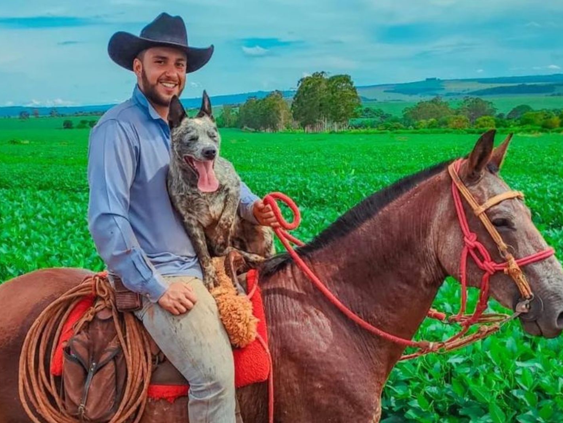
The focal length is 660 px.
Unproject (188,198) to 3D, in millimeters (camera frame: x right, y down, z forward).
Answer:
(-422, -59, 2956)

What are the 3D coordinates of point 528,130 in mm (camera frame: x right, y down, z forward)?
(19334, -6361, 51891)

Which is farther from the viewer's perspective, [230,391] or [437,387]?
[437,387]

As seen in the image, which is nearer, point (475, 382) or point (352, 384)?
point (352, 384)

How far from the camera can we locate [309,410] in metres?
3.08

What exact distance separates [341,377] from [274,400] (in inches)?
13.2

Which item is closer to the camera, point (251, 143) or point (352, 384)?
point (352, 384)

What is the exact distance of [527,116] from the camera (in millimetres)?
53814

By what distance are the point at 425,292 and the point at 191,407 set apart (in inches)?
47.4

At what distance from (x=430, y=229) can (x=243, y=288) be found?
95 cm

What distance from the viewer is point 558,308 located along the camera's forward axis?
2.71 meters

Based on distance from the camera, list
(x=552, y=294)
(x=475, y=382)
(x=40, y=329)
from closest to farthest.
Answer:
(x=552, y=294)
(x=40, y=329)
(x=475, y=382)

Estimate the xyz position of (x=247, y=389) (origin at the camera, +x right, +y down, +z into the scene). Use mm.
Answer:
(-159, 843, 3102)

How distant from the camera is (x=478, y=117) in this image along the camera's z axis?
6338cm

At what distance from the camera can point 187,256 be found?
3071 millimetres

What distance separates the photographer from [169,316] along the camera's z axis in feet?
9.51

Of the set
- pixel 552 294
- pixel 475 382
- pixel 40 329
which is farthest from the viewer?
pixel 475 382

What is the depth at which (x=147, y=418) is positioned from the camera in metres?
3.06

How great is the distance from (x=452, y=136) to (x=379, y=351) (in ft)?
196

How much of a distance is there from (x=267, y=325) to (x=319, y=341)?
27 centimetres

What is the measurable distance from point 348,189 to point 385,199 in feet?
54.2

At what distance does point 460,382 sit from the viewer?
4.34 metres

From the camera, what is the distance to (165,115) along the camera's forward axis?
319cm
